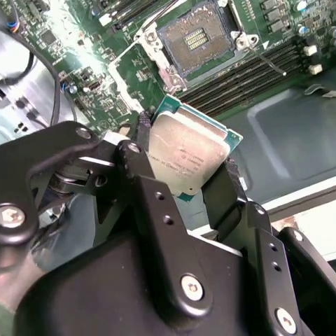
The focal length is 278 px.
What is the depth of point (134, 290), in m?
0.063
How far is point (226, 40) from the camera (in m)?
0.260
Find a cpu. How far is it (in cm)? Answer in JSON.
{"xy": [185, 157], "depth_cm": 14.6}
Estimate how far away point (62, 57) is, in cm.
27.4
